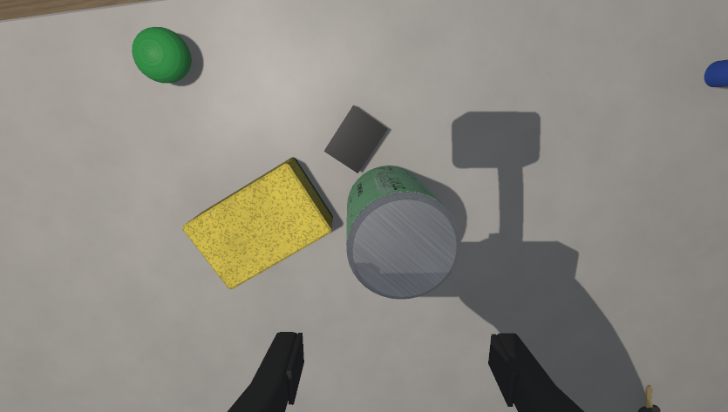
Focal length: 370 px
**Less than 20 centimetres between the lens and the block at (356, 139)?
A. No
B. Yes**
A

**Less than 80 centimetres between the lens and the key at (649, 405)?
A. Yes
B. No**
A

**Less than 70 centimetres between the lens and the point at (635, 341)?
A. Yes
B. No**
A

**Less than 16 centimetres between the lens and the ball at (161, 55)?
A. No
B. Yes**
A

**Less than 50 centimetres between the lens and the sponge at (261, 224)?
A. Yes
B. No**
A

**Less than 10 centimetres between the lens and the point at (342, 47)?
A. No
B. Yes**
A

